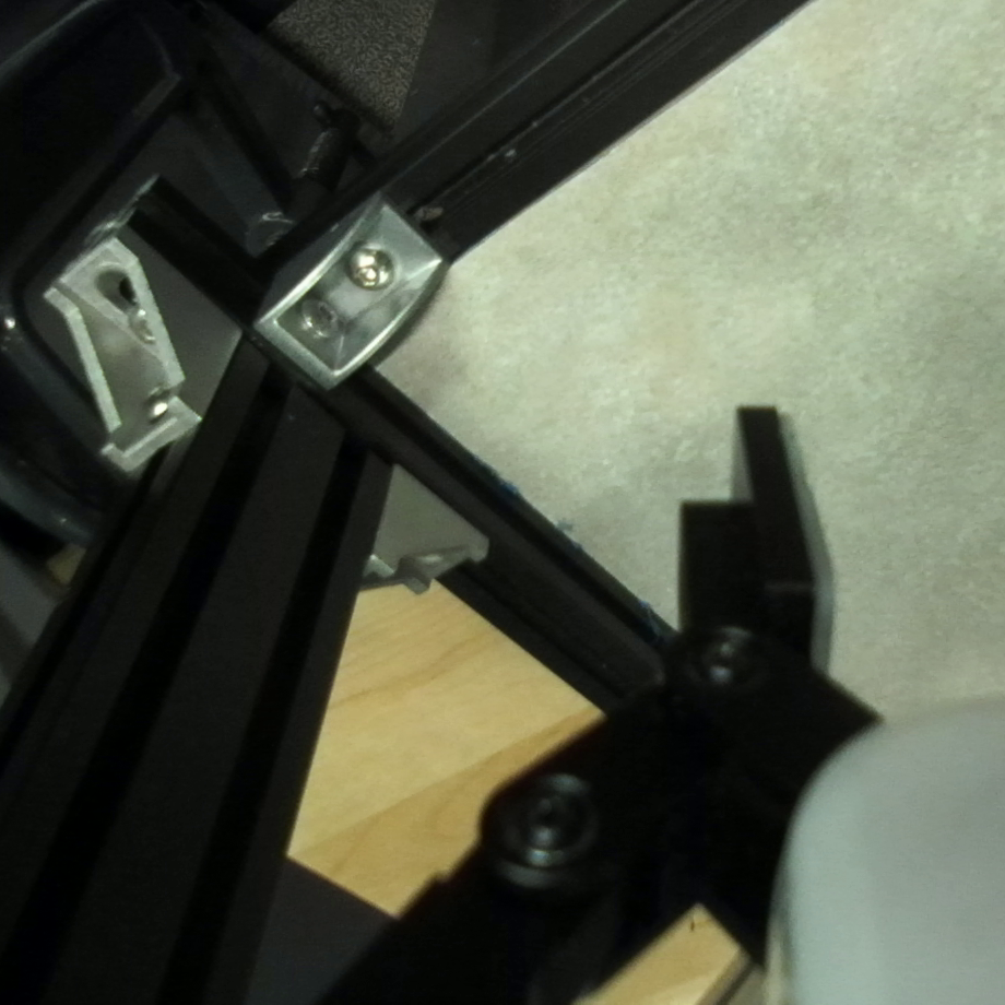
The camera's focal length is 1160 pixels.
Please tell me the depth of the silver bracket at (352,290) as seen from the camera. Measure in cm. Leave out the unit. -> 22.6
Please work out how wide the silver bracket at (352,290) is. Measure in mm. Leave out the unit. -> 23
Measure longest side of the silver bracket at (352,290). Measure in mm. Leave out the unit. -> 35
